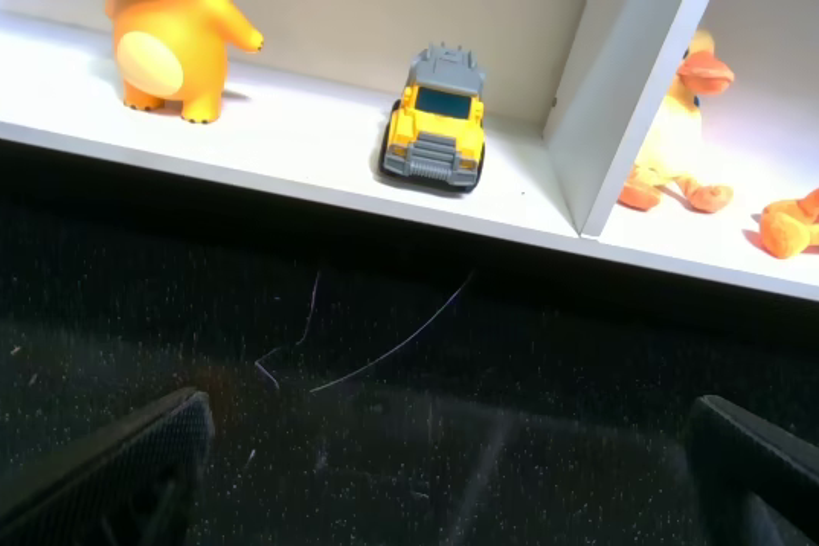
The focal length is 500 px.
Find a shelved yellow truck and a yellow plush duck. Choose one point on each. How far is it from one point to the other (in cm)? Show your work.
Shelved yellow truck: at (433, 147), depth ≈ 27.9 cm
Yellow plush duck: at (670, 153), depth ≈ 34.4 cm
Offset across the image ≈ 16.8 cm
Depth offset = 34.4 − 27.9 = 6.5 cm
Distance = √(offset across the image² + depth offset²) = √(16.8² + 6.5²) = 18.0 cm
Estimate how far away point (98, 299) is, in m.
0.315
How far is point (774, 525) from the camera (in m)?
0.073
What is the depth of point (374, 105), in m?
0.407
